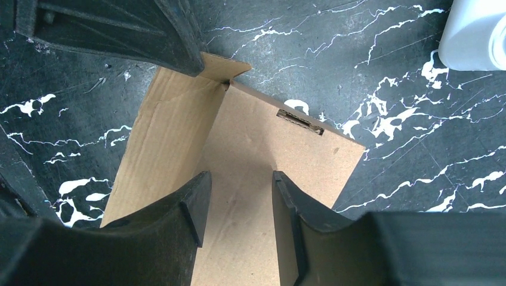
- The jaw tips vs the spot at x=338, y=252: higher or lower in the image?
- higher
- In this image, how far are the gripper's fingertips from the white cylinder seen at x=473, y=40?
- 16.5 cm
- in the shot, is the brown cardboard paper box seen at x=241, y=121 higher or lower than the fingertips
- higher
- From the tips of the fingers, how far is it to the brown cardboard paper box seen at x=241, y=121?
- 3.1 cm
